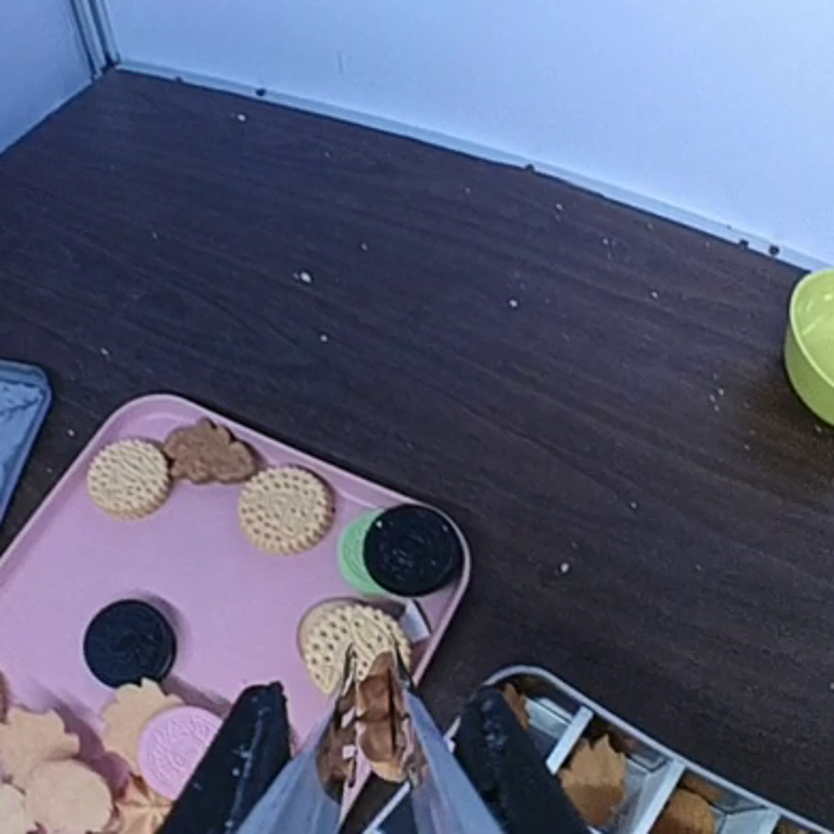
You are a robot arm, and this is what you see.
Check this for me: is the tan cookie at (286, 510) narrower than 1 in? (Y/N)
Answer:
N
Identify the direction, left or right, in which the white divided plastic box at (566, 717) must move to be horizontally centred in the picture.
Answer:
left
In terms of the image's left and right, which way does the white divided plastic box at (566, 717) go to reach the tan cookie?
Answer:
left
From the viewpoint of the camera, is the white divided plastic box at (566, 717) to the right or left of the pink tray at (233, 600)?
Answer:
right
